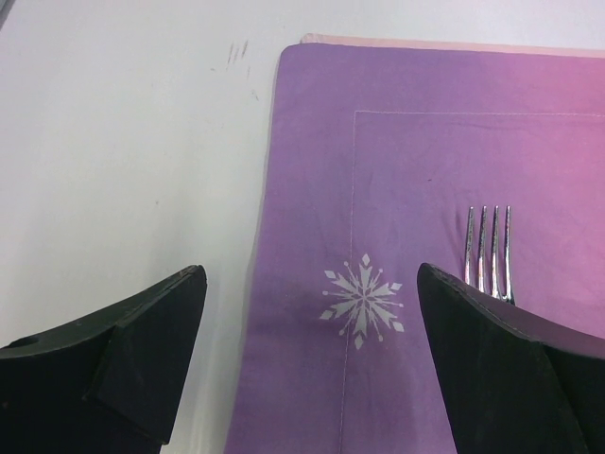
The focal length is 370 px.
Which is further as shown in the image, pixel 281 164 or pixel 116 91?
pixel 116 91

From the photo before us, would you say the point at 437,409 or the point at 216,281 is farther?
the point at 216,281

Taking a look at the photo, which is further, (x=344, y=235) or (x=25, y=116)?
(x=25, y=116)

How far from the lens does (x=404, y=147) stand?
0.680 feet

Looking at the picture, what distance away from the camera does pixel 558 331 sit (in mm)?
82

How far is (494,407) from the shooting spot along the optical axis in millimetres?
87

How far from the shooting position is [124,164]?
207mm

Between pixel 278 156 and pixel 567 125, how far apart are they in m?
0.169

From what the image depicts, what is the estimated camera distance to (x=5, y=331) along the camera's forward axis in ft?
0.567

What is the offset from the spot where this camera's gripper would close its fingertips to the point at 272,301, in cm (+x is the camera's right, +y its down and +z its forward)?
(-1.7, 1.6, 2.5)

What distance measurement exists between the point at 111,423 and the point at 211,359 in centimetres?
8.7

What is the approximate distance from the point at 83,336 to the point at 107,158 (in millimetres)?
157

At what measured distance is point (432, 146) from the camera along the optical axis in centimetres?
20.7

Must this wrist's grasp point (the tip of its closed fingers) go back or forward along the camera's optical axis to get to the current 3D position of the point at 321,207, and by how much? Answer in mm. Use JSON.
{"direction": "forward", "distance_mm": 44}

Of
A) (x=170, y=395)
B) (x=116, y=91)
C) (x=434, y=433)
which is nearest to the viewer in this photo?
(x=170, y=395)

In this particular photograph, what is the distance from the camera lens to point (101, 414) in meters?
0.078

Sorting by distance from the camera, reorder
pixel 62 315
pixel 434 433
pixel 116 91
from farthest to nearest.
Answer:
1. pixel 116 91
2. pixel 62 315
3. pixel 434 433

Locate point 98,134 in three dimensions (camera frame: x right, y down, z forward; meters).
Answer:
(-0.123, -0.054, 0.215)

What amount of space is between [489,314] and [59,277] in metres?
0.192

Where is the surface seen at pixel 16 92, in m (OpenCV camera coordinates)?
(-0.182, -0.085, 0.228)

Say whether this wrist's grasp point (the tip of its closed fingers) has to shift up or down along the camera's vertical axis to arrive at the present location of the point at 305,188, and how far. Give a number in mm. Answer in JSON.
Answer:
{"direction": "up", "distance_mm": 40}

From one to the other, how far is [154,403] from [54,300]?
4.35 inches

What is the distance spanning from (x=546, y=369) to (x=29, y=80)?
0.299m

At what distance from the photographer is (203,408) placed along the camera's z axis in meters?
0.159

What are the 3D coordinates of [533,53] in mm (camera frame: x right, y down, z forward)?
(146, -112, 235)

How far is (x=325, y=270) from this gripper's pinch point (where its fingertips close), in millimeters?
31

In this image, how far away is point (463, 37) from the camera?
0.243 metres
